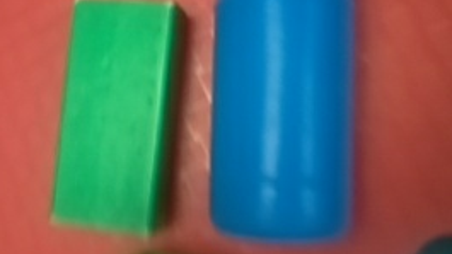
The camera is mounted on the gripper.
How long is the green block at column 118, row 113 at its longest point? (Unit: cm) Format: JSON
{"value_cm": 6}
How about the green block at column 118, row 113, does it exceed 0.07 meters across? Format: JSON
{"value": false}
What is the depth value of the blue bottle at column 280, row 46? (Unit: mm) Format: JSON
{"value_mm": 123}
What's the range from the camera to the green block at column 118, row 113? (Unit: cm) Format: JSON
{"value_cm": 14}
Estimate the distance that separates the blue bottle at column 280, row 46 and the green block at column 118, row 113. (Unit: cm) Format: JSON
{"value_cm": 4}
